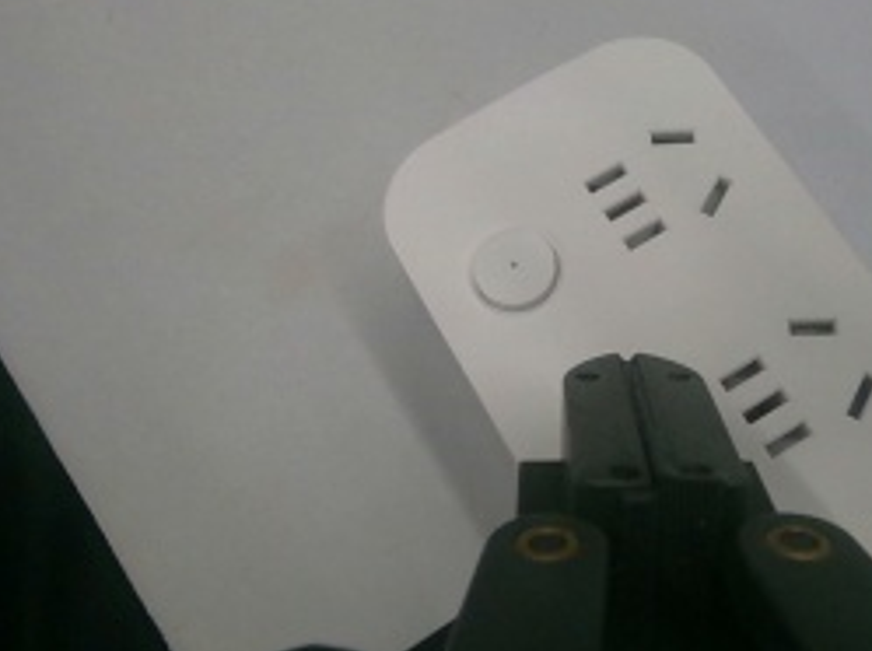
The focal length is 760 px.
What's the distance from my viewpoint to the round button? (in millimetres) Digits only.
130
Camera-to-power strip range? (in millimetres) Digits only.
132
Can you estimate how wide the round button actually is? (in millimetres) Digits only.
14
